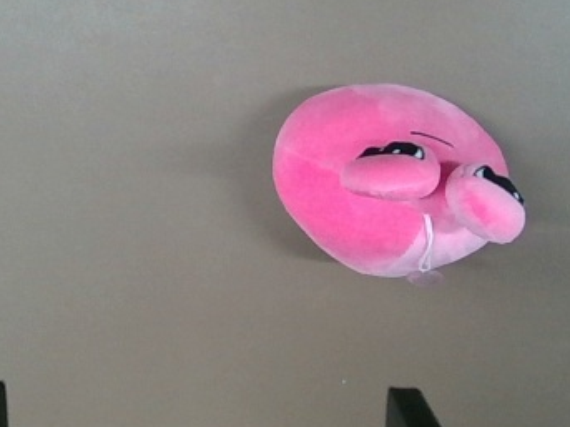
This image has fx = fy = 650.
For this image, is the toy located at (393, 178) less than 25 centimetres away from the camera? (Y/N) N
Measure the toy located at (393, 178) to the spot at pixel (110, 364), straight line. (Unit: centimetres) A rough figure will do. 39 centimetres
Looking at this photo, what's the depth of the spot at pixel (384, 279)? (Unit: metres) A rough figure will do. 0.62 metres
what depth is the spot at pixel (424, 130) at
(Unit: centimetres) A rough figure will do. 48 centimetres
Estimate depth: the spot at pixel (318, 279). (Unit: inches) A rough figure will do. 25 inches
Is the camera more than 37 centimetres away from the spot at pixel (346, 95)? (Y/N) Y
